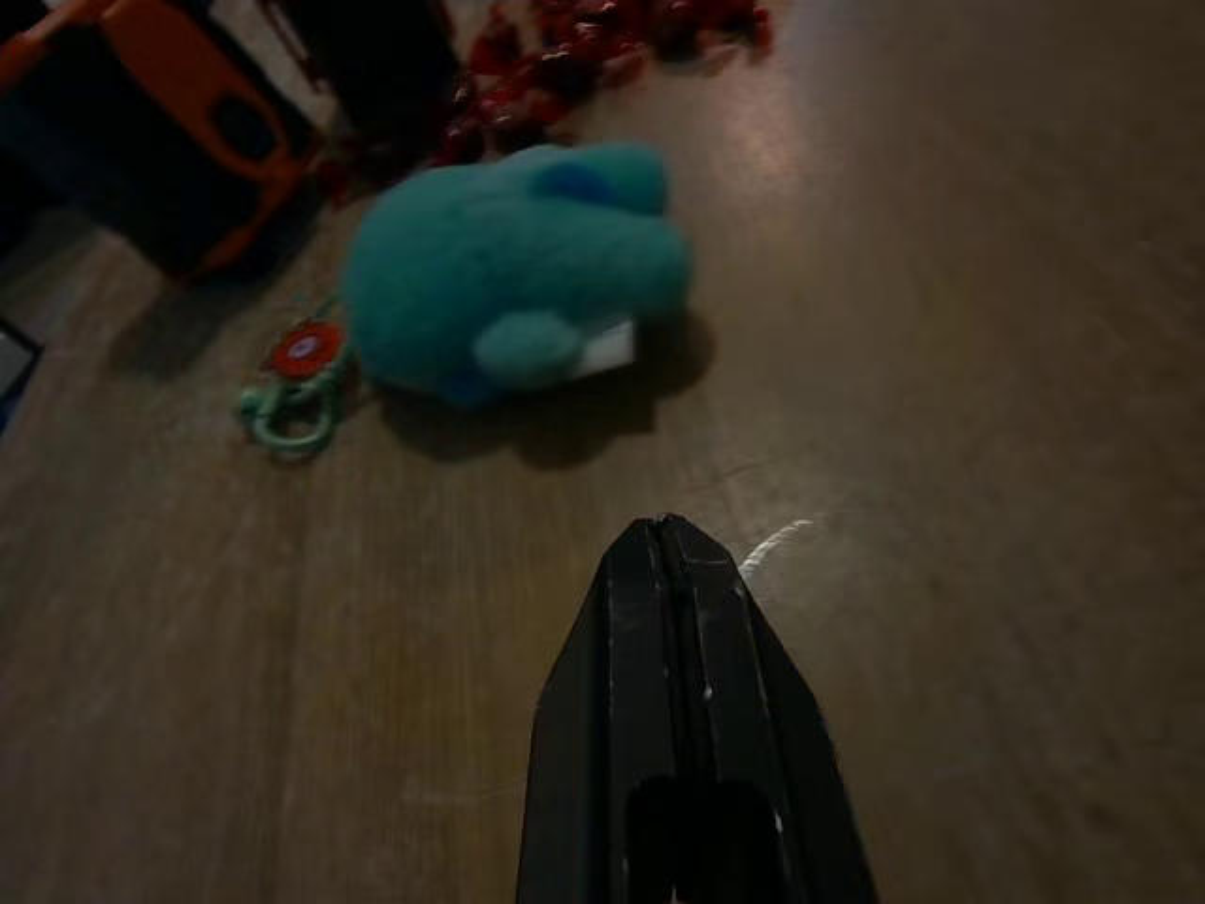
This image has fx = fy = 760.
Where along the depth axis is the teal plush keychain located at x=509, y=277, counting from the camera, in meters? The teal plush keychain located at x=509, y=277 sits about 0.178 meters away.
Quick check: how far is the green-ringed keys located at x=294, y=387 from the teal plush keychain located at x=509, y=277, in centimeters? Estimated: 9.1 centimeters.
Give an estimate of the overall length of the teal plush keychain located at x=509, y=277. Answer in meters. Approximately 0.089 meters.
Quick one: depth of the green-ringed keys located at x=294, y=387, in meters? It's roughly 0.229 meters from the lens.
